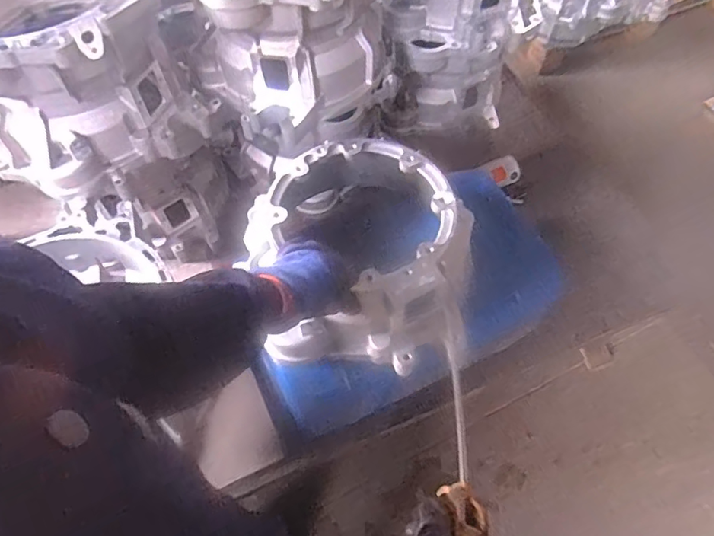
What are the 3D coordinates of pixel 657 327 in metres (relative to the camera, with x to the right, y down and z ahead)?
(0.910, 0.181, 1.612)

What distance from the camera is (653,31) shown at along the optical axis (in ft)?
6.465

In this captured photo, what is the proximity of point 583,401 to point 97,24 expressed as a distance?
1387 mm

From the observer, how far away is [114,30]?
27.12 inches

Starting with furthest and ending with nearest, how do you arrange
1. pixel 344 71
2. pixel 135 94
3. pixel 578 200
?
1. pixel 578 200
2. pixel 344 71
3. pixel 135 94

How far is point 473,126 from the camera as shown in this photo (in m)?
1.213

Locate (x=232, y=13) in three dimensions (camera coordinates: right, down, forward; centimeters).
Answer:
(-16.6, -34.0, 71.0)

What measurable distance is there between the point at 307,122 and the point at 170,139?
0.220m

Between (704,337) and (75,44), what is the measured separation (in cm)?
174.7

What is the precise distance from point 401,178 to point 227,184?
0.398 meters

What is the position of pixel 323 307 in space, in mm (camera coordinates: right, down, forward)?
(-36, 42, 571)

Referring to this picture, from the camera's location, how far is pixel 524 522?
119.9 cm

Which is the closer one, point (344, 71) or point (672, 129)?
point (344, 71)

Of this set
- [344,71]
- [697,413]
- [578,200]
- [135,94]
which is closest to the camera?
[135,94]

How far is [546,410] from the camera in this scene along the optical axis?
1.410 metres

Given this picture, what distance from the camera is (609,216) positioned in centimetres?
111.7

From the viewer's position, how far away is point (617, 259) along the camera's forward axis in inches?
42.51

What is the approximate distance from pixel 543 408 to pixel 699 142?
1134 millimetres

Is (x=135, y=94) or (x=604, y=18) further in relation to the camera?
(x=604, y=18)

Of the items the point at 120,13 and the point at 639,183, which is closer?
the point at 120,13

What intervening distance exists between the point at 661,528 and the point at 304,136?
3.909 ft

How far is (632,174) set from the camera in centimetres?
197.0

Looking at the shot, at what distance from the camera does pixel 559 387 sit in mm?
1465
